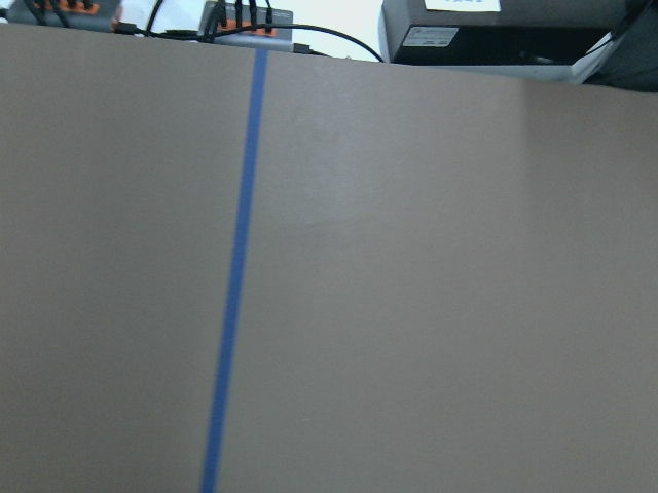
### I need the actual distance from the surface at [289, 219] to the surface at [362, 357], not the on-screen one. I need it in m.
Approximately 0.117 m.

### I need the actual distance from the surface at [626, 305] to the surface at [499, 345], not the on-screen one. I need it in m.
Approximately 0.118 m.

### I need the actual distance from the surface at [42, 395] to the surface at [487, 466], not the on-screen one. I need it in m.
Approximately 0.312 m.

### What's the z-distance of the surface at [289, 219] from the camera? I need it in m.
Roughly 0.363 m from the viewpoint.

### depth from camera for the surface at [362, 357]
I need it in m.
0.347 m or so.

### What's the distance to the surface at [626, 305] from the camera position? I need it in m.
0.386 m, roughly.

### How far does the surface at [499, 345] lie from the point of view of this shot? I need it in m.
0.364 m from the camera.

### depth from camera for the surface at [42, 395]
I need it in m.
The surface at [42, 395] sits about 0.313 m away.

